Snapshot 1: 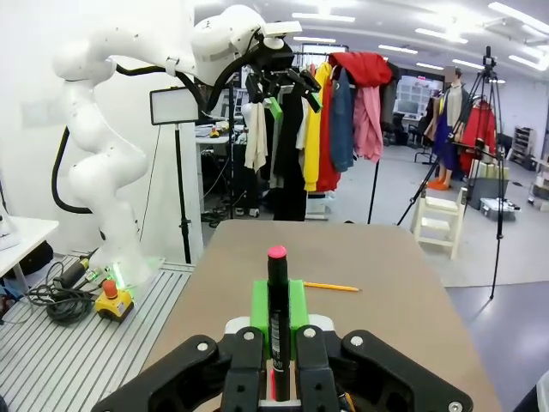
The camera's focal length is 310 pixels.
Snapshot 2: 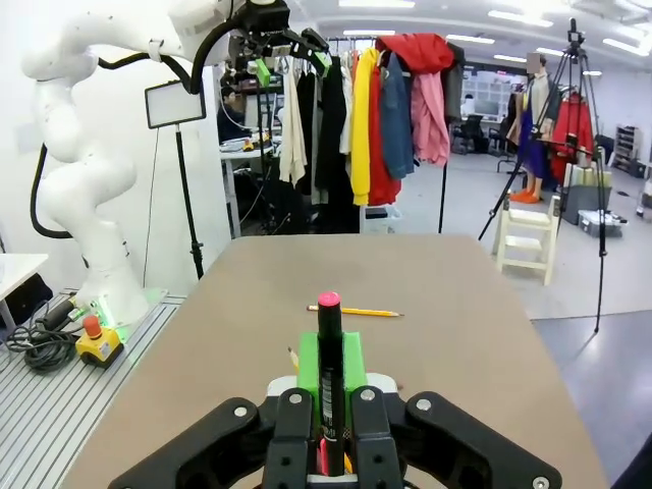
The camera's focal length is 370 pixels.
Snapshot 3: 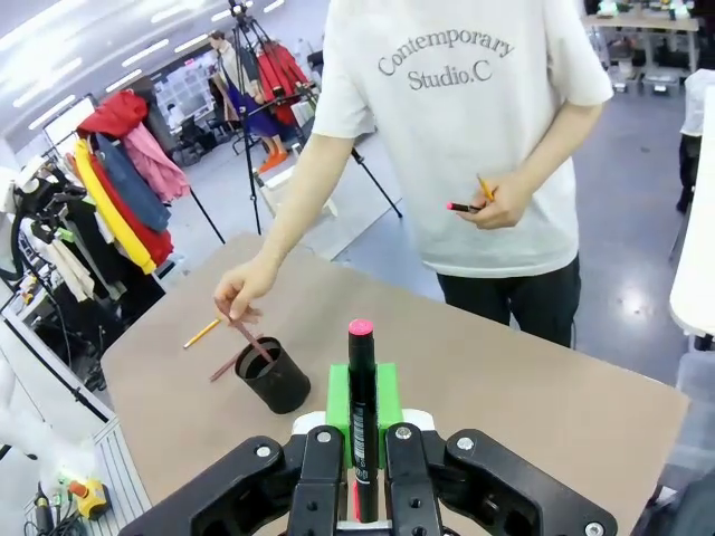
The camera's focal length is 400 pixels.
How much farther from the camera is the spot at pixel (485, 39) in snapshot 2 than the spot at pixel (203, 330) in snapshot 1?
451 centimetres
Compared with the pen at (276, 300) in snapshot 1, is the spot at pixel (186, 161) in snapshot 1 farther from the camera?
yes
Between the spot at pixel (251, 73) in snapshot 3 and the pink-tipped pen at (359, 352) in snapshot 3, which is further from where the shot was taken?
the spot at pixel (251, 73) in snapshot 3
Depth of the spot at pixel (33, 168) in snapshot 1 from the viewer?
193 centimetres
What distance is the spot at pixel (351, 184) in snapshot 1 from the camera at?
418 centimetres
